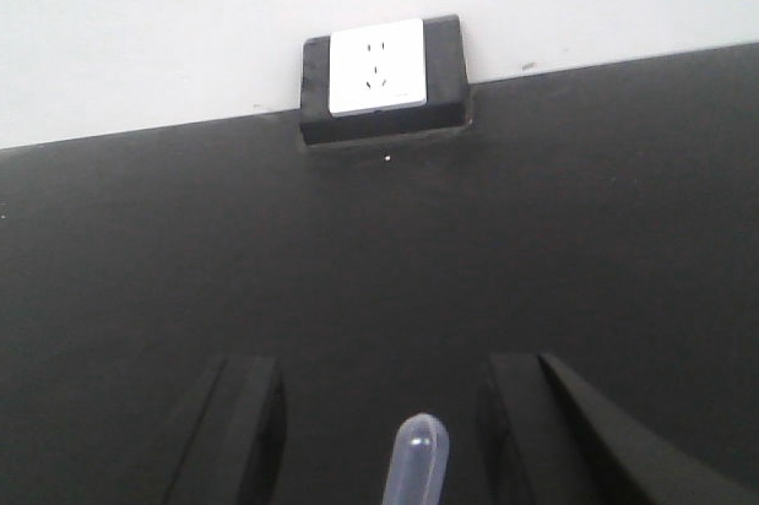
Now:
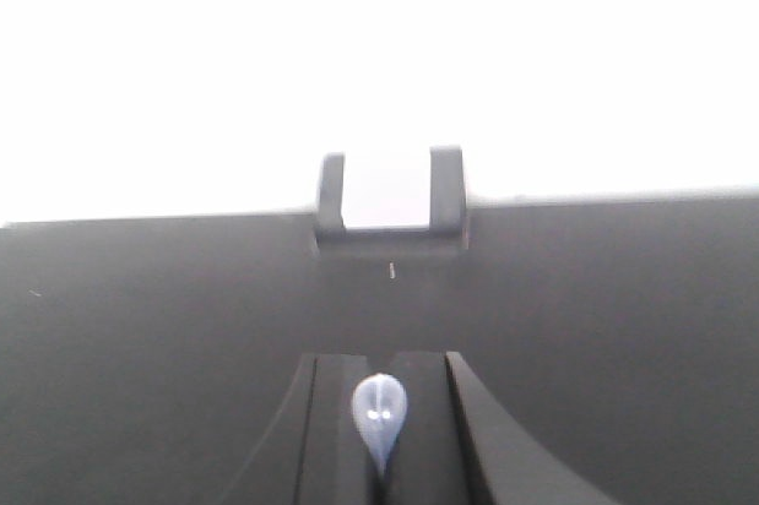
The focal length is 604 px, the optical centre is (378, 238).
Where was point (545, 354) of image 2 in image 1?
[564, 220]
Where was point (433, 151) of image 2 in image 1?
[426, 23]
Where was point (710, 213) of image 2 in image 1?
[748, 58]
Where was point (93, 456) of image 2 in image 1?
[63, 369]
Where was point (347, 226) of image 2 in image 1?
[334, 112]
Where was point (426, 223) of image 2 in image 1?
[421, 99]
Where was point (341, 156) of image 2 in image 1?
[325, 40]
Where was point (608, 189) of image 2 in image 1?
[629, 45]
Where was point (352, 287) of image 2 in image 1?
[344, 176]
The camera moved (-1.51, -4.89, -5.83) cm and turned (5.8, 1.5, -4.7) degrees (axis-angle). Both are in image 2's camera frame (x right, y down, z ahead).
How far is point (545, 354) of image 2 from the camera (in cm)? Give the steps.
In image 1: (564, 220)
Lens distortion: small
With the camera's turn undone = (564, 220) rotated by (-5.8, -1.5, 4.7) degrees = (546, 296)
Shift in y = 296 − 354 = -58 px
Pixels from centre = 296 − 238 = 58 px
Depth = (focal length × move down − pixels from centre × move ahead) ÷ shift = (604 × (-4.89) − 58 × (-5.83)) ÷ (-58) = (-2953.56 − (-338.14)) ÷ (-58) = -2615.42 ÷ (-58) = 45.1 cm
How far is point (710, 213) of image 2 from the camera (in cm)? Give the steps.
In image 1: (748, 58)
Lens distortion: small
With the camera's turn undone = (748, 58) rotated by (-5.8, -1.5, 4.7) degrees = (729, 154)
Shift in y = 154 − 213 = -59 px
Pixels from centre = 154 − 238 = -84 px
Depth = (focal length × move down − pixels from centre × move ahead) ÷ shift = (604 × (-4.89) − (-84) × (-5.83)) ÷ (-59) = (-2953.56 − 489.72) ÷ (-59) = -3443.28 ÷ (-59) = 58.4 cm
